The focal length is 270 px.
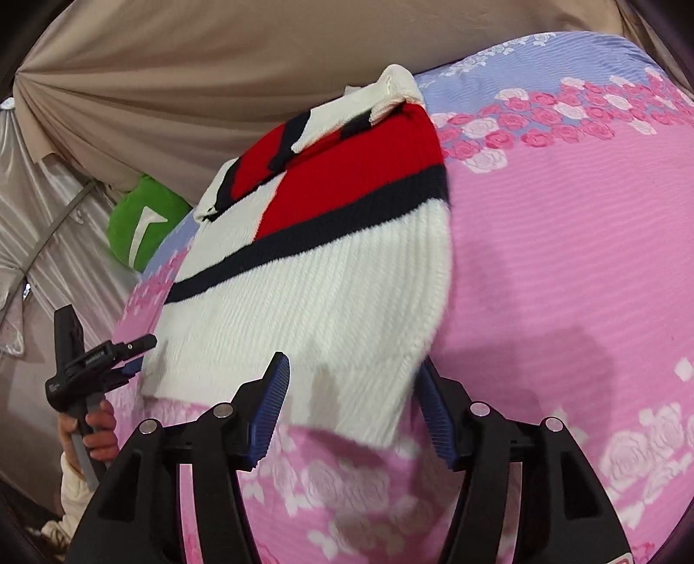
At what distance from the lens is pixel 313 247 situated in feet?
0.694

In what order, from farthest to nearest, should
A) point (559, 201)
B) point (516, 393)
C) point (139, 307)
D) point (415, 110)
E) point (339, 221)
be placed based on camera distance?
point (139, 307) > point (415, 110) > point (339, 221) > point (559, 201) > point (516, 393)

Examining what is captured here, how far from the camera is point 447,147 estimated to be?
0.203m

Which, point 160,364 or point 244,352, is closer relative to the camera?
point 244,352

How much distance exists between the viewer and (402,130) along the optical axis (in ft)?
0.786

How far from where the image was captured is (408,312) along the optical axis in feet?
0.443

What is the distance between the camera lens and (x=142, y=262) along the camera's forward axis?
2.404 ft

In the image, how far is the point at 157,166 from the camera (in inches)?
22.74

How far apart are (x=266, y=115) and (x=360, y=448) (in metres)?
0.619

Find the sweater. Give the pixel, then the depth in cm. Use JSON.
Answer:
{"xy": [329, 277], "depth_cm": 18.4}

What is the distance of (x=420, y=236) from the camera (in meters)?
0.157

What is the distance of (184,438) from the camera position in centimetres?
6.4

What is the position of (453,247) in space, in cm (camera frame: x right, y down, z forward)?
(6.3, -2.6, 15.1)

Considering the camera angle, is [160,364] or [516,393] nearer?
[516,393]

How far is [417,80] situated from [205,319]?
1.562 ft

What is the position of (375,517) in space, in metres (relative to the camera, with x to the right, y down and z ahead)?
(0.012, 0.106, 0.092)

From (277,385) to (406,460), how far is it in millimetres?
67

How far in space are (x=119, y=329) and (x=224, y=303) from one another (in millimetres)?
685
